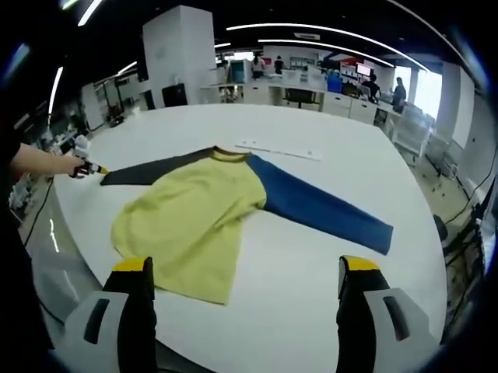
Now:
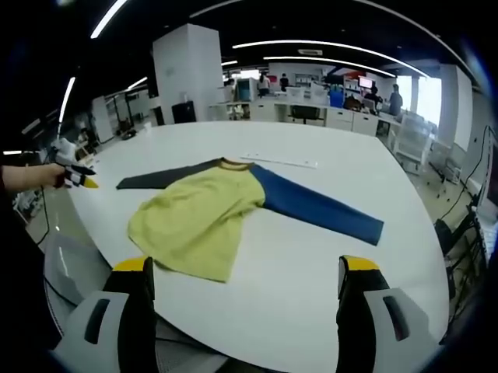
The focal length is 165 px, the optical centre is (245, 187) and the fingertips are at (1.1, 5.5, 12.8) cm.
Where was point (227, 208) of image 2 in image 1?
[223, 211]
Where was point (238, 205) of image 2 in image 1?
[235, 207]
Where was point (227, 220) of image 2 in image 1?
[223, 226]
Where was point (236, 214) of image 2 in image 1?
[233, 219]
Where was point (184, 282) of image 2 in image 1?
[179, 303]
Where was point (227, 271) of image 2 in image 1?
[227, 292]
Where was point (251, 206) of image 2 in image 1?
[250, 208]
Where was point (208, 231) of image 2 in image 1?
[202, 240]
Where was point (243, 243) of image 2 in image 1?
[242, 255]
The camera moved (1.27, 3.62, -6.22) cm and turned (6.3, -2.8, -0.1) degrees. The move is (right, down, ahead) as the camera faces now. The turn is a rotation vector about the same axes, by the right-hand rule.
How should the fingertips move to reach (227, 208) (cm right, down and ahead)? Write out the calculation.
Same point in image 1: (223, 211)
Lens distortion: small
With the camera's turn undone = (223, 211) rotated by (-6.3, 2.8, 0.1) degrees = (231, 230)
Disparity in y = 230 − 208 = 22 px
Pixels from centre = 230 − 187 = 43 px
Depth = (focal length × move down − pixels from centre × move ahead) / disparity = (165 × 3.62 − 43 × (-6.22)) / 22 = (597.3 − (-267.46)) / 22 = 864.76 / 22 = 39.3 cm
Right of the camera ≈ -4.4 cm
Down from the camera ≈ 5.2 cm
From the fingertips = (right, down, depth) − fingertips = (-4.4, 5.2, 39.3) − (1.1, 5.5, 12.8) = (-5.5, -0.3, 26.5) cm
Between the fingers? no
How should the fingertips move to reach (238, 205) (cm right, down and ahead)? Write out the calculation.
Same point in image 1: (235, 207)
Lens distortion: small
With the camera's turn undone = (235, 207) rotated by (-6.3, 2.8, 0.1) degrees = (243, 226)
Disparity in y = 226 − 205 = 21 px
Pixels from centre = 226 − 187 = 39 px
Depth = (focal length × move down − pixels from centre × move ahead) / disparity = (165 × 3.62 − 39 × (-6.22)) / 21 = (597.3 − (-242.58)) / 21 = 839.88 / 21 = 40.0 cm
Right of the camera ≈ -1.8 cm
Down from the camera ≈ 4.5 cm
From the fingertips = (right, down, depth) − fingertips = (-1.8, 4.5, 40.0) − (1.1, 5.5, 12.8) = (-2.9, -1.0, 27.2) cm
Between the fingers? no
